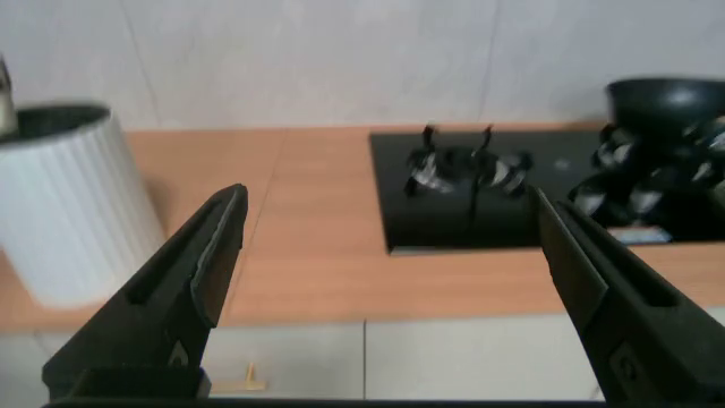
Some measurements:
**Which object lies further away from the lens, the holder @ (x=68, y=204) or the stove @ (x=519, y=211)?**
stove

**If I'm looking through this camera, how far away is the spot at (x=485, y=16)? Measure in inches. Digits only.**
31.6

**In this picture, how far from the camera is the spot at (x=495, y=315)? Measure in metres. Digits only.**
0.461

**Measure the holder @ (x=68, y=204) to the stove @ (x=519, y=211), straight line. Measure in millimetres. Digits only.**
604

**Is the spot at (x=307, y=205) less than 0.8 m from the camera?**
yes

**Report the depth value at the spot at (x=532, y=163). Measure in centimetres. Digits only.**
74.0

